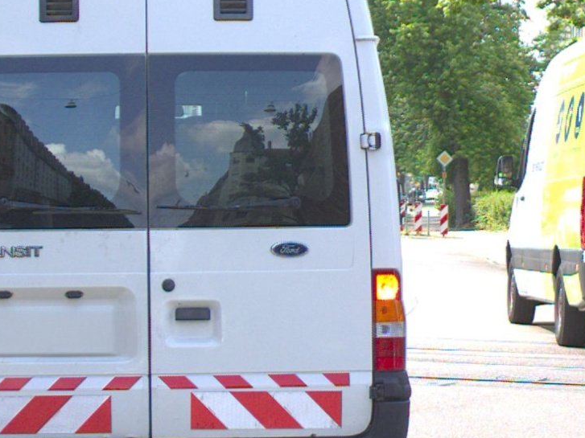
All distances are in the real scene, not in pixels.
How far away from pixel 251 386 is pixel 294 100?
2.84m

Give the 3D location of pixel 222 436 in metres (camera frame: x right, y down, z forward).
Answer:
(-0.26, 0.79, 10.05)

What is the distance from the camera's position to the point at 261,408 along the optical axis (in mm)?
10052

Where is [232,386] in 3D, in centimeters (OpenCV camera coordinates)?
(-22, 60, 1001)

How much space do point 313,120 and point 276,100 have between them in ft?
0.70

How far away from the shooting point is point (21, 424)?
394 inches

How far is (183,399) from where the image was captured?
10.0m

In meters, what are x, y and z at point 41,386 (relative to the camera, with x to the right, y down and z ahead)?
(-0.91, 0.61, 10.01)

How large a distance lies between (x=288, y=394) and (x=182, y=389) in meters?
0.39

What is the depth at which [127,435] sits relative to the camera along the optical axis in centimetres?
1005

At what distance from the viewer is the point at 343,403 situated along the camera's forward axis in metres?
10.0

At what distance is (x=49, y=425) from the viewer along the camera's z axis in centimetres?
1004

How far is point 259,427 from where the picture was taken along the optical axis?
33.0 ft

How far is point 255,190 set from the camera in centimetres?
1269

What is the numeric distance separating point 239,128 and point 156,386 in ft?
8.90

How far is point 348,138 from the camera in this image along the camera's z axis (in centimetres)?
1084
